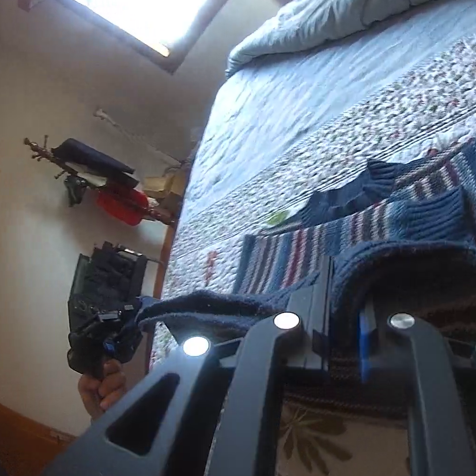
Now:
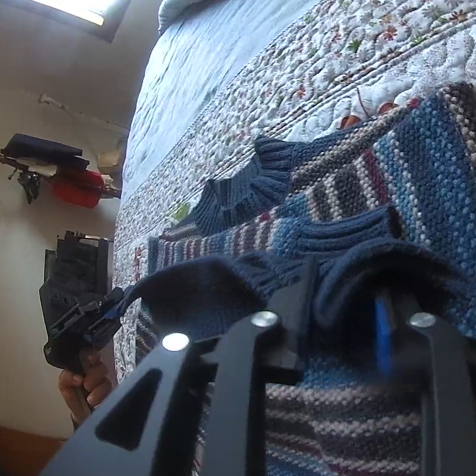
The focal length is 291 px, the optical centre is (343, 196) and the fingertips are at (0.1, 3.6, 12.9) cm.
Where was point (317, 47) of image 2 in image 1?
[406, 107]
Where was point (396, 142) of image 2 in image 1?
[464, 157]
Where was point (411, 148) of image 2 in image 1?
[471, 160]
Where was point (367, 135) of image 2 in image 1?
[445, 157]
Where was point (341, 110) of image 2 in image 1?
[426, 145]
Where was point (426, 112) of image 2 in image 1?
out of view
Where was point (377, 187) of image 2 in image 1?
[453, 179]
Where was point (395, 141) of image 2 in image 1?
[463, 156]
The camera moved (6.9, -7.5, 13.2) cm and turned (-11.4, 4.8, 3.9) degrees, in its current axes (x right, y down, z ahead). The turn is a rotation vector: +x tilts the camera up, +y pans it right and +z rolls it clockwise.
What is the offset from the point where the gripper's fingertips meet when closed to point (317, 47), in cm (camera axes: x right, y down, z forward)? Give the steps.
Match in image 1: (406, 107)
Lens distortion: too large to triangulate
Depth ≈ 23.7 cm
Right of the camera ≈ -2.4 cm
Down from the camera ≈ -13.4 cm
Offset = (right, down, depth) - fingertips = (-2.4, -13.4, 23.7) - (0.1, 3.6, 12.9) = (-2.5, -17.0, 10.8) cm
Between the fingers? no
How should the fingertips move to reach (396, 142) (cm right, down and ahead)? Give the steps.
Match in image 1: (464, 157)
Lens distortion: small
Corrected for the turn = (464, 157) rotated by (11.4, -4.8, -3.9) degrees = (437, 90)
Disparity in y = 90 - 142 = -52 px
Pixels from centre = 90 - 196 = -106 px
Depth = (focal length · move down - pixels from centre · move ahead) / disparity = (291 · (-7.5) - (-106) · 13.2) / (-52) = (-2182.5 - (-1399.2)) / (-52) = -783.3 / (-52) = 15.1 cm
Right of the camera = (x - centre x) · depth / focal length = (396 - 343) · 15.1 / 291 = 2.8 cm
Down from the camera = (y - centre y) · depth / focal length = (142 - 196) · 15.1 / 291 = -2.8 cm
Offset = (right, down, depth) - fingertips = (2.8, -2.8, 15.1) - (0.1, 3.6, 12.9) = (2.7, -6.4, 2.2) cm
Between the fingers? no
